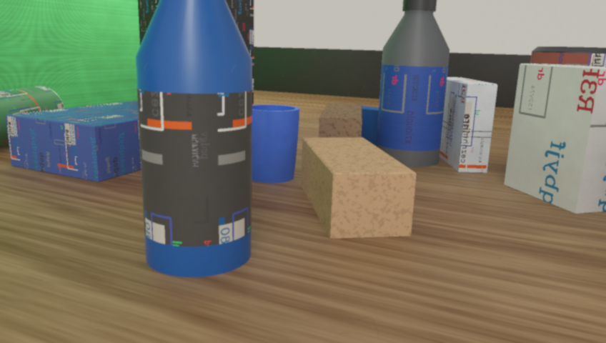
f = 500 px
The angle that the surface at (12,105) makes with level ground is 55 degrees.
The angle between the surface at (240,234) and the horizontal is 89 degrees.
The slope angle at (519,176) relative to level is 90 degrees.
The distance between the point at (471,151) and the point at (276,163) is 17.6 cm.
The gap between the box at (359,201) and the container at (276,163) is 1.4 cm.
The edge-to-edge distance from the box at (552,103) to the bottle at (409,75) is 7.6 cm.
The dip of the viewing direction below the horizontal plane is 14 degrees.
